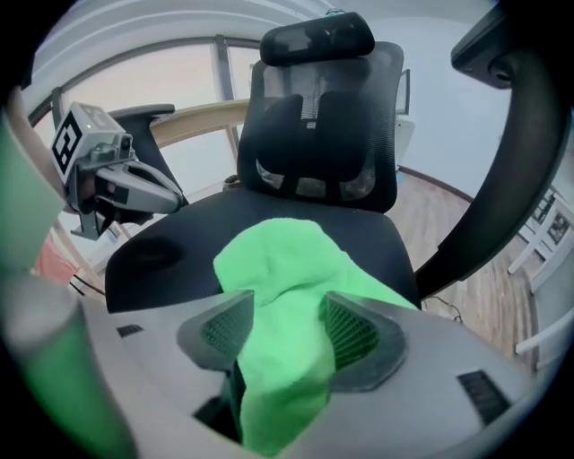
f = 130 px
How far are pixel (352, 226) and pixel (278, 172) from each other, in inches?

10.4 inches

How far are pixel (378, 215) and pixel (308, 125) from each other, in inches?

10.1 inches

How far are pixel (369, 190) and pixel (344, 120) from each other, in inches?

6.5 inches

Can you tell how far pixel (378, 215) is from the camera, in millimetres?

231 millimetres

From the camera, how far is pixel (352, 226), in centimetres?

21.4 centimetres

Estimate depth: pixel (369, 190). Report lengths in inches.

10.9 inches

